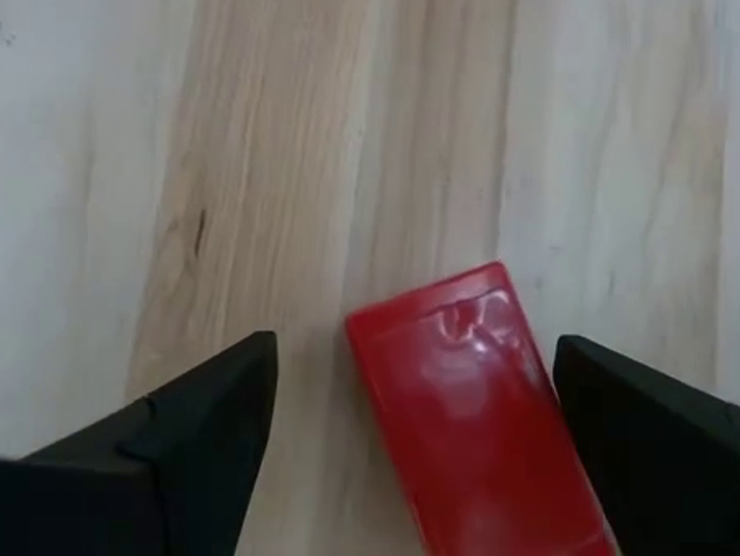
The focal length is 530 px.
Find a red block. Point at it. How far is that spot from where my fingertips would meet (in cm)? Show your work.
Where the fingertips would meet: at (421, 355), depth ≈ 10.9 cm
Red block: at (475, 408), depth ≈ 10.2 cm
Forward = object depth - fingertip depth = 10.2 - 10.9 = -0.7 cm
Right of the fingertips ≈ 1.0 cm
Down from the fingertips ≈ 0.9 cm
Total distance = √(forward² + right² + down²) = √((-0.7)² + 1.0² + 0.9²) = 1.5 cm
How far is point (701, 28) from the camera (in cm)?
13.4
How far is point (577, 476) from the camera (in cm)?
10.1
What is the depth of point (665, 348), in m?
0.123
